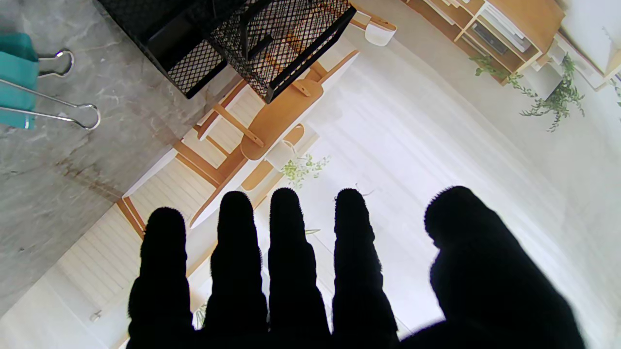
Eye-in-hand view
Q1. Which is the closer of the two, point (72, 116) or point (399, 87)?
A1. Point (72, 116).

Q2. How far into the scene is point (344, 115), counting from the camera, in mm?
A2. 450mm.

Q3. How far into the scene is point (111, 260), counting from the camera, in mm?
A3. 446mm.

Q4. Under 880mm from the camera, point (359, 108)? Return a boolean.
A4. True

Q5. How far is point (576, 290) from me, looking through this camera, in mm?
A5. 425mm.

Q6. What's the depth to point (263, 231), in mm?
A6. 447mm.

